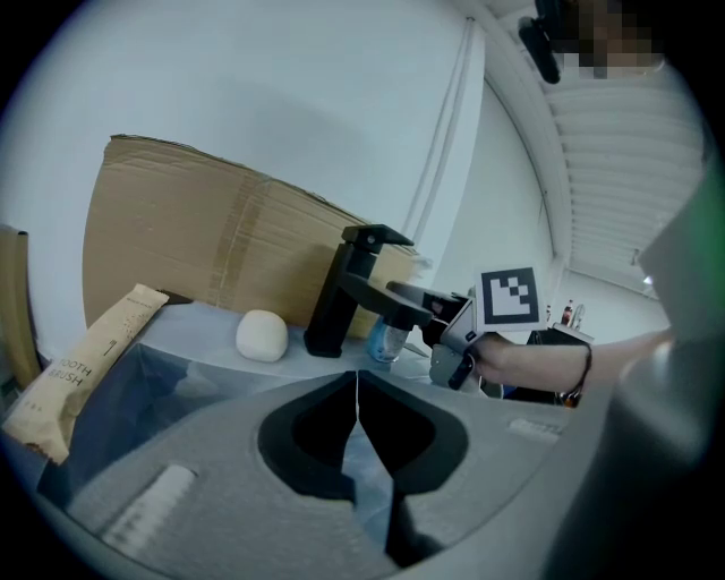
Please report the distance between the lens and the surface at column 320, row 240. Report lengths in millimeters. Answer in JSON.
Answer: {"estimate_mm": 249}
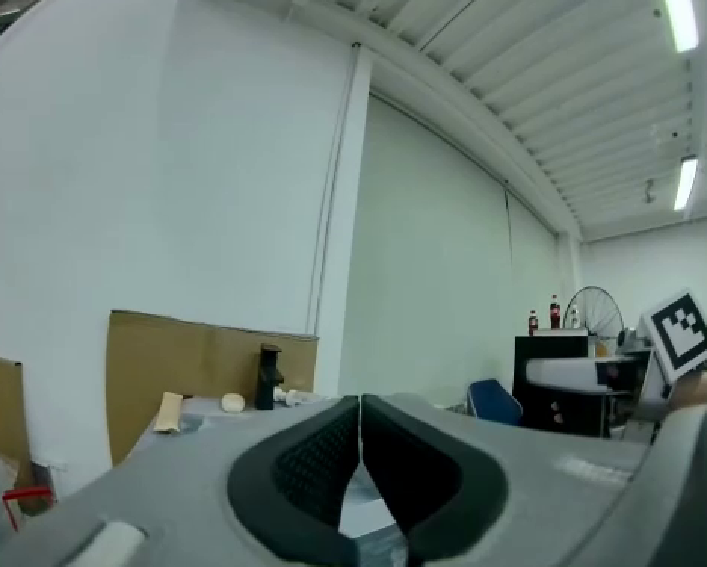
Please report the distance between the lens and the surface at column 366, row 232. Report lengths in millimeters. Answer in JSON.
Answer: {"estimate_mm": 1140}
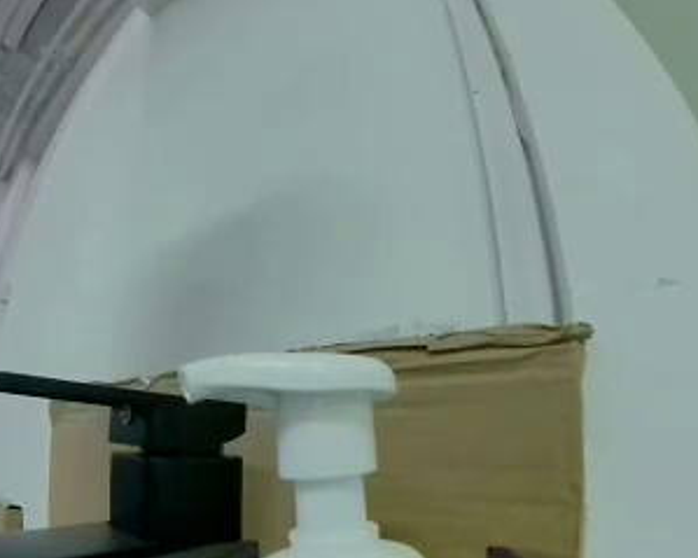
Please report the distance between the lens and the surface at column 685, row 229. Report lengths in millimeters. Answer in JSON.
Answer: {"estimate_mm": 121}
